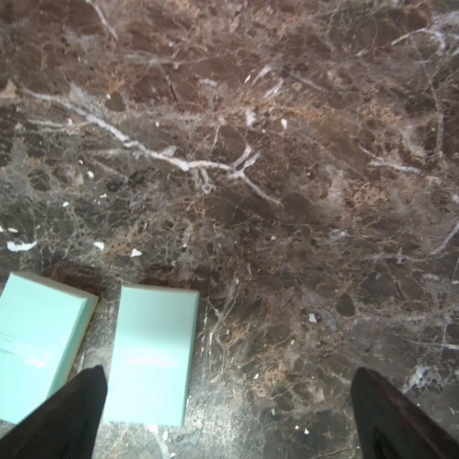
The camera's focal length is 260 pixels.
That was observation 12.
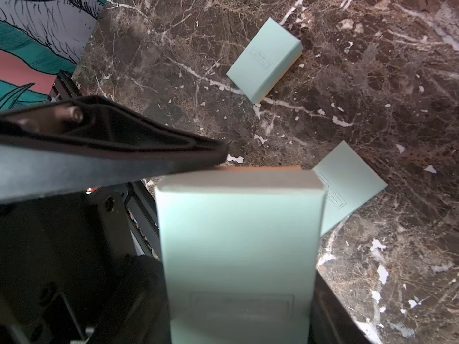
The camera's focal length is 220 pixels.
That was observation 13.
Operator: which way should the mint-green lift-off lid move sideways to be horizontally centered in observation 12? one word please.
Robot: right
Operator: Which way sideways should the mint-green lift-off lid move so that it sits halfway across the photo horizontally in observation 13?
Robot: left
